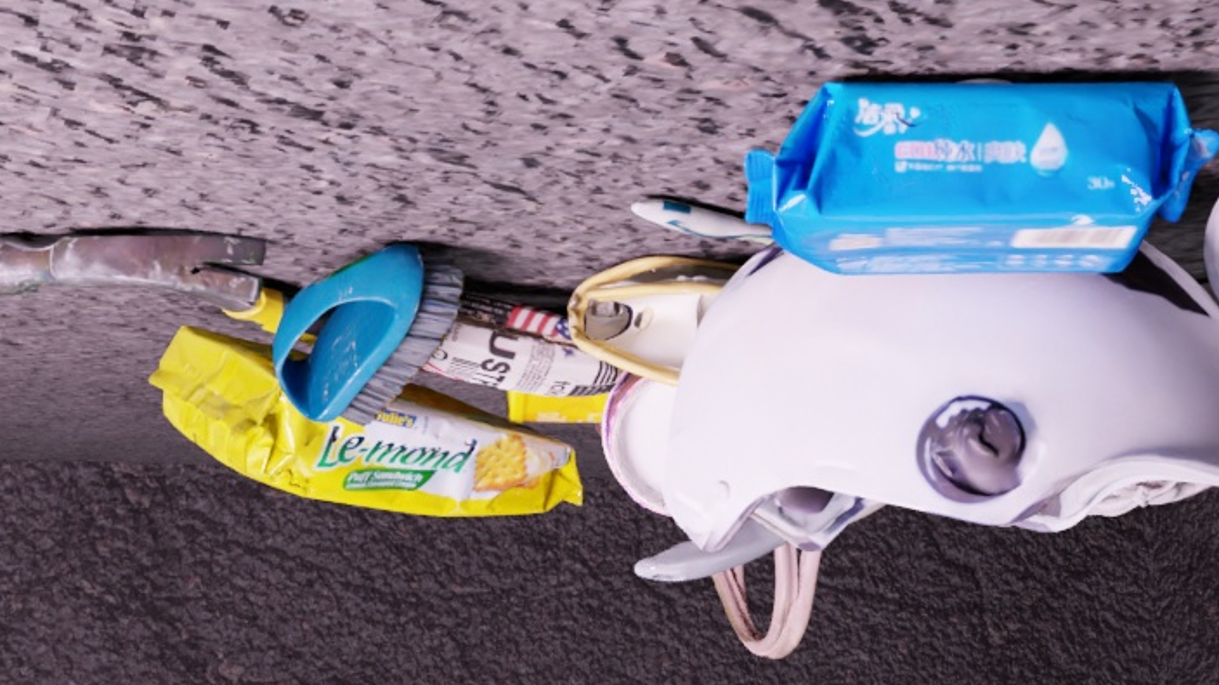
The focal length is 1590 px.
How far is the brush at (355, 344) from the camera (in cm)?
81.8
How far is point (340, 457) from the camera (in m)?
0.961
